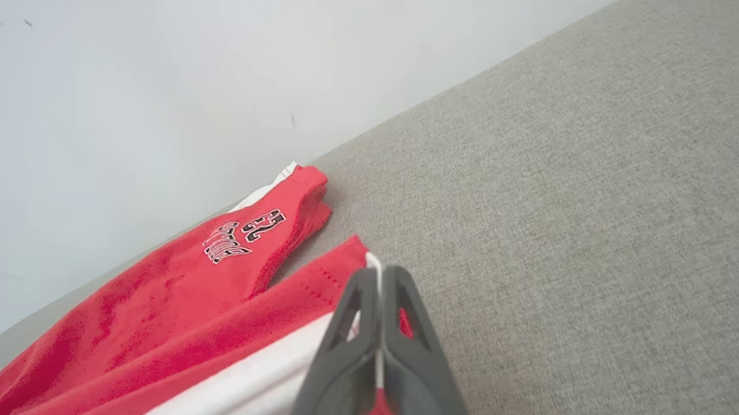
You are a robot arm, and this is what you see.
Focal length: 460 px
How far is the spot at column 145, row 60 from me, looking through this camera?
It's 580 mm away.
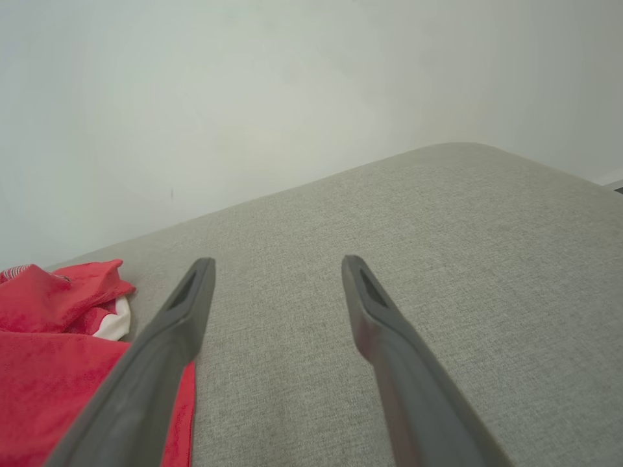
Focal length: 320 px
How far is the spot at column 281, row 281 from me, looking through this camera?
It's 255 mm away.
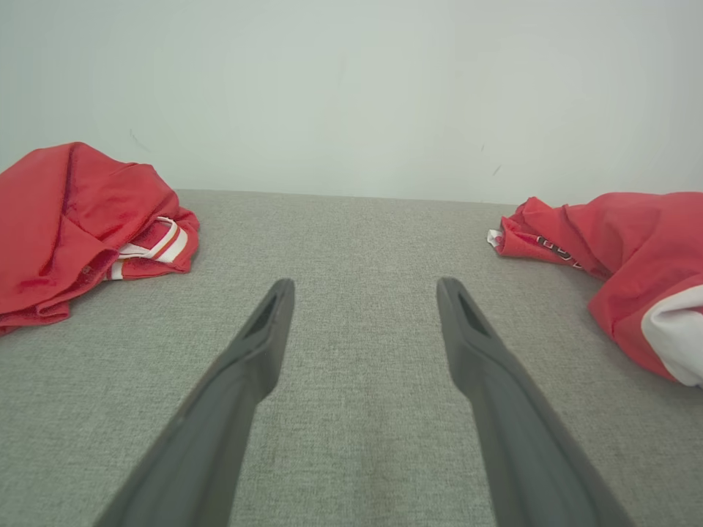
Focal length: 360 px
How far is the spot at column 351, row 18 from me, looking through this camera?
It's 505 mm away.
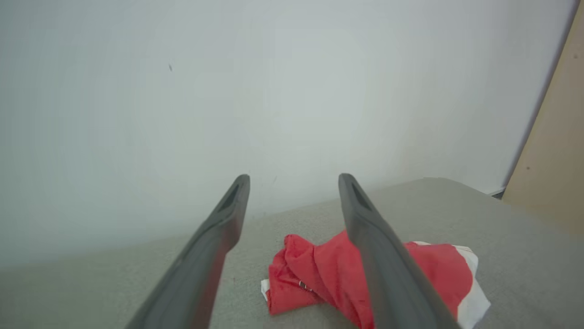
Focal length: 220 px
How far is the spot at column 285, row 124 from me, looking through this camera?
It's 516 mm away.
